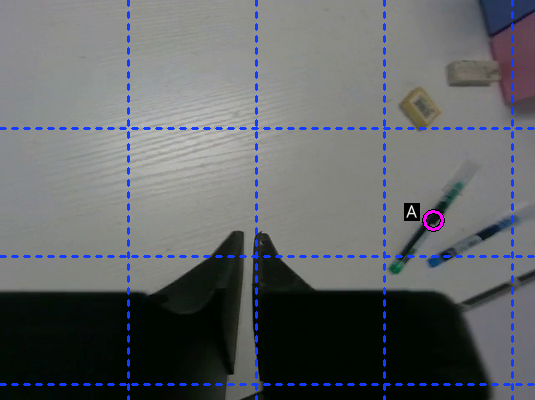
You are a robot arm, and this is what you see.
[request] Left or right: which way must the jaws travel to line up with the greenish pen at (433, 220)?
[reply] Right
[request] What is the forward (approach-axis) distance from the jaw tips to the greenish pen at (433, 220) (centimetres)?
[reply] 10.3 cm
